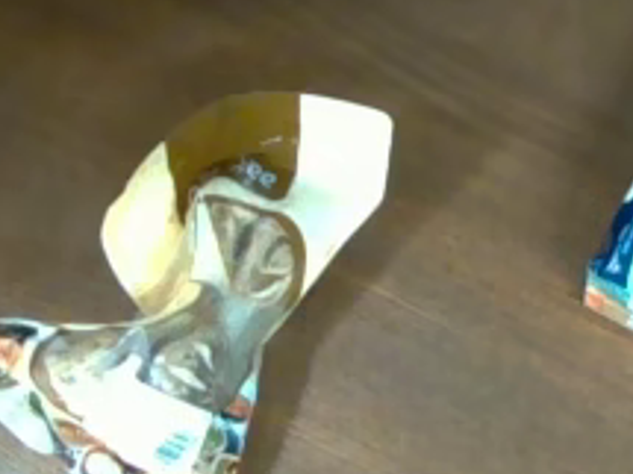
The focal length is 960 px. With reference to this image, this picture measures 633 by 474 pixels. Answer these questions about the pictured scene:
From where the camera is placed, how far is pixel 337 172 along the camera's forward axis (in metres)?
0.455

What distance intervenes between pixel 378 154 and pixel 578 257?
0.357 ft

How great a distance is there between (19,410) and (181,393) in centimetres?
6.9

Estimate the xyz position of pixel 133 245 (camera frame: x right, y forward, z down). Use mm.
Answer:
(-76, 433, 4)

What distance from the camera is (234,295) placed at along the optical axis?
455mm

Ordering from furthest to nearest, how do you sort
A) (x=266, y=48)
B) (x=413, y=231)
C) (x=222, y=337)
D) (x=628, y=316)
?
(x=266, y=48) > (x=413, y=231) > (x=222, y=337) > (x=628, y=316)

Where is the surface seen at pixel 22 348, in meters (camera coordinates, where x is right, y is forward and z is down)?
(-0.122, 0.437, 0.048)

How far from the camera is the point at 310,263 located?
0.456 metres

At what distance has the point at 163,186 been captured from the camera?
43.7 centimetres

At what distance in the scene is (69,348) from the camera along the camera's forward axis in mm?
433

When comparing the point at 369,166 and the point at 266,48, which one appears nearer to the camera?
the point at 369,166

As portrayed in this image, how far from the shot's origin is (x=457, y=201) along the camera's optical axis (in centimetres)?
47.7

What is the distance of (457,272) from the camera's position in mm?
463

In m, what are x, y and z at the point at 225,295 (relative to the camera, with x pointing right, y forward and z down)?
(-0.039, 0.453, 0.027)

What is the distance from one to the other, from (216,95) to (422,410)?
20.7 cm

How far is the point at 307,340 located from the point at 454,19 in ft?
0.634

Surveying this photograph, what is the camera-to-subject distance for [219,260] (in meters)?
0.452

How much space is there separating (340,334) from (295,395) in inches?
1.40

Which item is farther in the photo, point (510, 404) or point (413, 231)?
point (413, 231)

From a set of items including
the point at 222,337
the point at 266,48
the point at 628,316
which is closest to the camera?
the point at 628,316

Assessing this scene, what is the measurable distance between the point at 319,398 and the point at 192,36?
0.724ft

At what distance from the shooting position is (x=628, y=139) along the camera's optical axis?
18.49 inches
